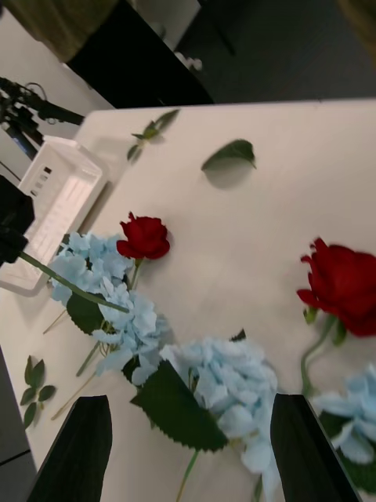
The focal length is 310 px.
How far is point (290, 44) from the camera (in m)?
1.654
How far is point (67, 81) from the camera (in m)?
2.120
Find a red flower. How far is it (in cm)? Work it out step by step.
Location: (144, 236)
Opposite edges: (125, 234), (169, 242)
Apparent size = √((169 − 125)² + (242 − 234)²) = 45 px
True size ≈ 7.4 cm
Depth = focal length × true size / apparent size = 310 × 7.4 / 45 = 51.0 cm
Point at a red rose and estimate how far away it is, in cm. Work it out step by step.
Location: (346, 285)
Opposite edges: (333, 314), (353, 250)
Apparent size = √((353 − 333)² + (314 − 250)²) = 67 px
True size ≈ 6.0 cm
Depth = focal length × true size / apparent size = 310 × 6.0 / 67 = 27.8 cm
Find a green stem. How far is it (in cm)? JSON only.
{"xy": [307, 389], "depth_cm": 30.3}
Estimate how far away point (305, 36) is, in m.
1.604
